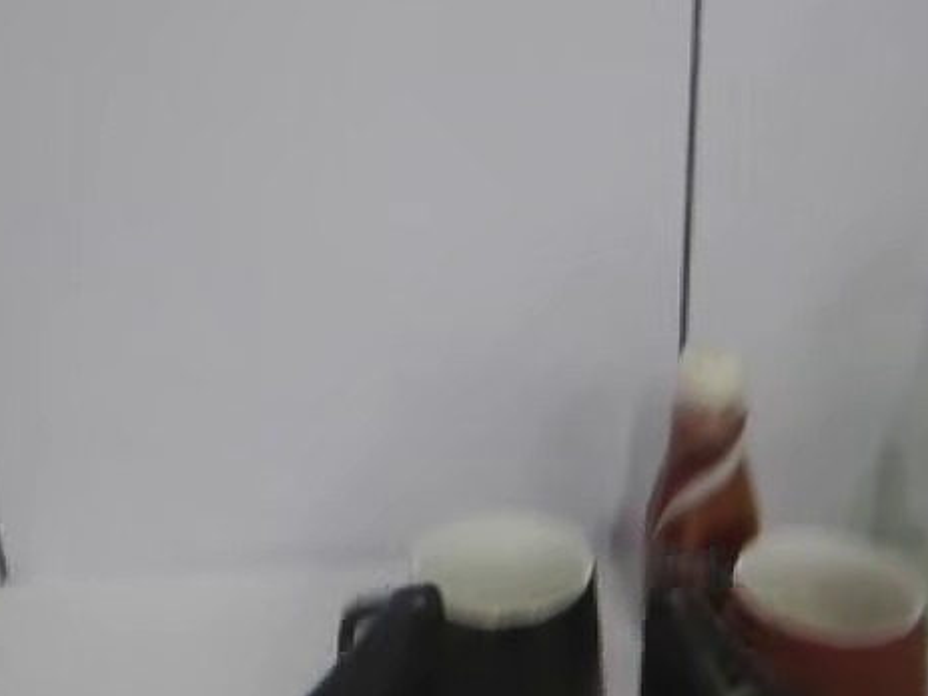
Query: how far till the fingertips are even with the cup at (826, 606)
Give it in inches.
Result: ~11.1 in
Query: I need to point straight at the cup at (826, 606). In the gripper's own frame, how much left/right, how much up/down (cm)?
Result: Right: 13.5 cm, down: 17.7 cm
